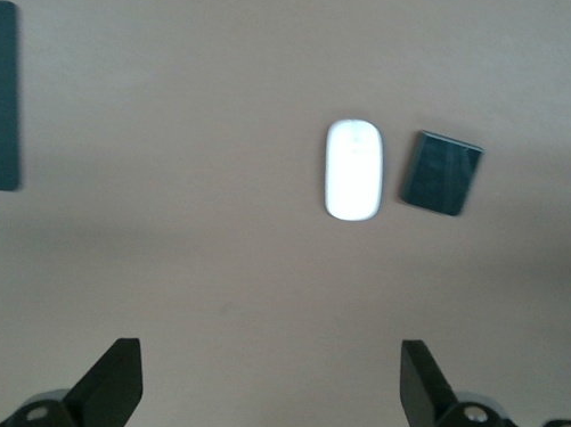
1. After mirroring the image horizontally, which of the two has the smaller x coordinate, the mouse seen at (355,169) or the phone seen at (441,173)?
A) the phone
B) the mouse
A)
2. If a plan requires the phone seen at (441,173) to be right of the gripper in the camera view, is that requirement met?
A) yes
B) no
A)
